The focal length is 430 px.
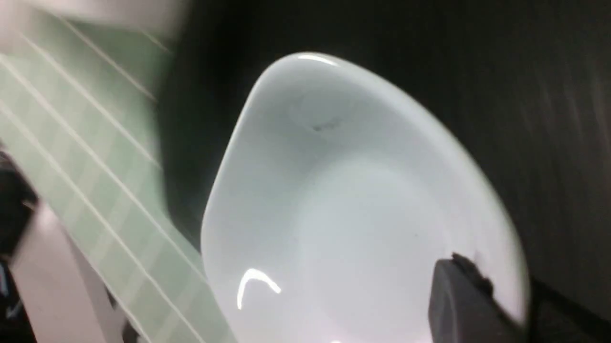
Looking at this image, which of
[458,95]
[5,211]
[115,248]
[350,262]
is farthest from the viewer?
[5,211]

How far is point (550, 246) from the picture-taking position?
210 millimetres

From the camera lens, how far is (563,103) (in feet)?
0.662

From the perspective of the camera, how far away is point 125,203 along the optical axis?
33.7 centimetres

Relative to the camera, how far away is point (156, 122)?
32.3 centimetres

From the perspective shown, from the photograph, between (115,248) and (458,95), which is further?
(115,248)

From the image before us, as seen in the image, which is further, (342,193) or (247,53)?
(247,53)

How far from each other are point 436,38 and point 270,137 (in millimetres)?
117

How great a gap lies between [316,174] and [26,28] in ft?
1.265

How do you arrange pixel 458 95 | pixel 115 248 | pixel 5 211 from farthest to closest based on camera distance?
pixel 5 211, pixel 115 248, pixel 458 95

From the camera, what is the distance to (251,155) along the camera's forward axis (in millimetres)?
169

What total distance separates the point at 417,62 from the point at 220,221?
0.135 metres

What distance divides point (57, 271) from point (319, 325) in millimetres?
452

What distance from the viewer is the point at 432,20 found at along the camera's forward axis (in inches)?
8.98

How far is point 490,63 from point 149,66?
240 millimetres

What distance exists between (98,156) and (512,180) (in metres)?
0.307

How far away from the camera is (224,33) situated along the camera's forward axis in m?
0.294

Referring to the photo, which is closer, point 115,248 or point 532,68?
point 532,68

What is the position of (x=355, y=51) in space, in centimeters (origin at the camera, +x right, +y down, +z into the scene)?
(2.4, -7.4, 25.0)

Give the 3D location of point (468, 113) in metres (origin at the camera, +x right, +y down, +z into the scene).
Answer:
(0.079, -0.034, 0.222)

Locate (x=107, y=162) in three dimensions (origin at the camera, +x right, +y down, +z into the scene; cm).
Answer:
(-16.5, -1.4, 34.7)

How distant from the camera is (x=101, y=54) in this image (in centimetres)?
35.2

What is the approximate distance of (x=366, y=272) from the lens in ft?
0.500
